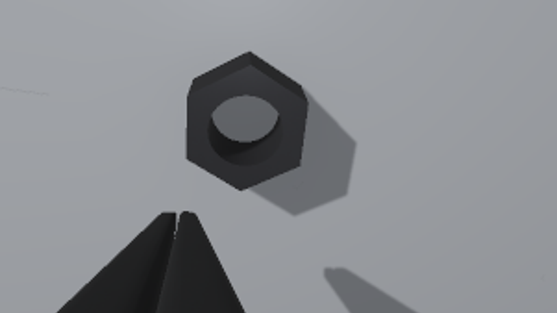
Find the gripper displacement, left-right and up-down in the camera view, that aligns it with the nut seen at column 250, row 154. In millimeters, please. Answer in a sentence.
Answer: The offset is 21 millimetres right and 1 millimetre up.
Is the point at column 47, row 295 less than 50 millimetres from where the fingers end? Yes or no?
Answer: no
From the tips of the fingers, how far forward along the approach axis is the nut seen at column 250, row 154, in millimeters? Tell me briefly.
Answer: Approx. 40 millimetres.
